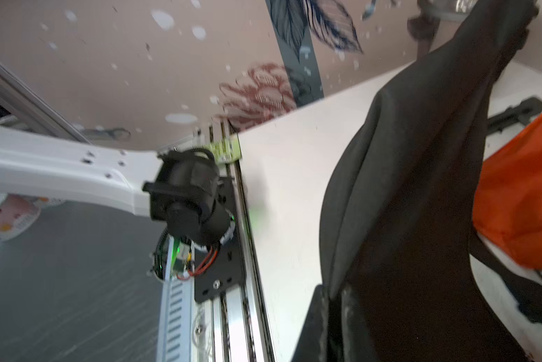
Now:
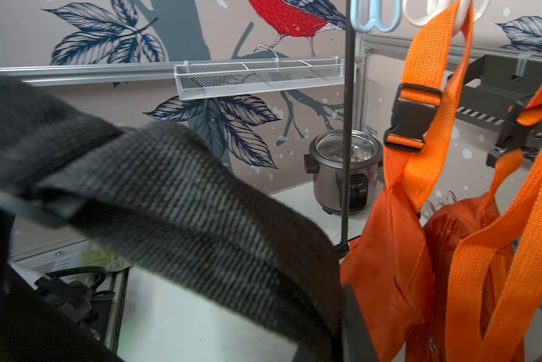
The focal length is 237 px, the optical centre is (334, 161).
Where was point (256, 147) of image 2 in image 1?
[339, 24]
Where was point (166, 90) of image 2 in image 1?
out of view
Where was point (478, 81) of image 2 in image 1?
out of view
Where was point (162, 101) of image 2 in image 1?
out of view
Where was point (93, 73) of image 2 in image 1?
out of view
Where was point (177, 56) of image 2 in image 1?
out of view
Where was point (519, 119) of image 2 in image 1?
out of view
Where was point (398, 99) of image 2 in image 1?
out of view
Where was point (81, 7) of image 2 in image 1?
out of view
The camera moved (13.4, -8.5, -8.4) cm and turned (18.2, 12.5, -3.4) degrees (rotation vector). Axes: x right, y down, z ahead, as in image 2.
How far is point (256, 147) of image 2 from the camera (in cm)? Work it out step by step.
Same point in image 1: (339, 24)
Lens distortion: small, but non-square pixels can throw off triangulation
Depth: about 74.4 cm
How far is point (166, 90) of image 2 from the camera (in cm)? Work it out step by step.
Same point in image 1: out of view, so can't triangulate
Depth: about 56.7 cm
